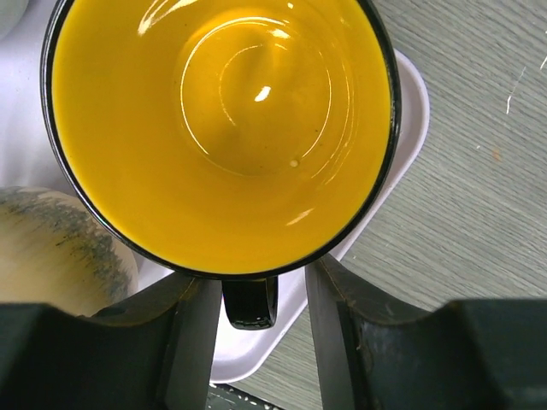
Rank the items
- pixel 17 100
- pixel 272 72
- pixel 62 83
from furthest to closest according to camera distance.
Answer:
pixel 17 100 → pixel 272 72 → pixel 62 83

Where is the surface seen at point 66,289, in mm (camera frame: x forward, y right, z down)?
(126, -77, 30)

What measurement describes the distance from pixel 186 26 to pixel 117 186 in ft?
0.230

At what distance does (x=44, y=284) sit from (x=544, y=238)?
0.781 ft

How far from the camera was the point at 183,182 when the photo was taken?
0.131m

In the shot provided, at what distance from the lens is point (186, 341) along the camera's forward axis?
0.080 m

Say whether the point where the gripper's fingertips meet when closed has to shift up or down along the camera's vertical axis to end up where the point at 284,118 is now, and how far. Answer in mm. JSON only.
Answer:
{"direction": "up", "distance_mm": 59}

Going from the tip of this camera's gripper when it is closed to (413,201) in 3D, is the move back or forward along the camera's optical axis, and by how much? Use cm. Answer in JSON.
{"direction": "forward", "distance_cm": 2.6}

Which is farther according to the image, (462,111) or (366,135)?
(462,111)

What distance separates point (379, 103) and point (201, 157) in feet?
0.291

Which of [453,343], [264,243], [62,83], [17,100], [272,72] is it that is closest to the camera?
[453,343]

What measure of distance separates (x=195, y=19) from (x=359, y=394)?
0.446 ft

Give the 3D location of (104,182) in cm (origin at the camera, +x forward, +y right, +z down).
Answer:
(9.9, -4.9, -0.8)

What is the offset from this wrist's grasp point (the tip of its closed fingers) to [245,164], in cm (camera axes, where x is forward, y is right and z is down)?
(0.9, -0.9, -3.9)

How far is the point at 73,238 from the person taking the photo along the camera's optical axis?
13.8cm

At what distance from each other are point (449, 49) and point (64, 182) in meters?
0.206

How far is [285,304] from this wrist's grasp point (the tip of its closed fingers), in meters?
0.069

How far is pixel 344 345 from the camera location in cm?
7.1

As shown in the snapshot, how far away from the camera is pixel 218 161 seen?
0.157 m

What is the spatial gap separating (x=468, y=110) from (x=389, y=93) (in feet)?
0.338

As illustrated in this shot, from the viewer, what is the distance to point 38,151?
0.180m

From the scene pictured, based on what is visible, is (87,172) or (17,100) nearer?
(87,172)

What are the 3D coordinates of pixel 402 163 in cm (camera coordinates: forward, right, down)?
(15.8, 6.3, -2.1)

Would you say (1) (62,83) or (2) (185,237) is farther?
(2) (185,237)

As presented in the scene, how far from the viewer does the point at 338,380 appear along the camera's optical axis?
0.077m

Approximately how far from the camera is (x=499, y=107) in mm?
156

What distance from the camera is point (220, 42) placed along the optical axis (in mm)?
142
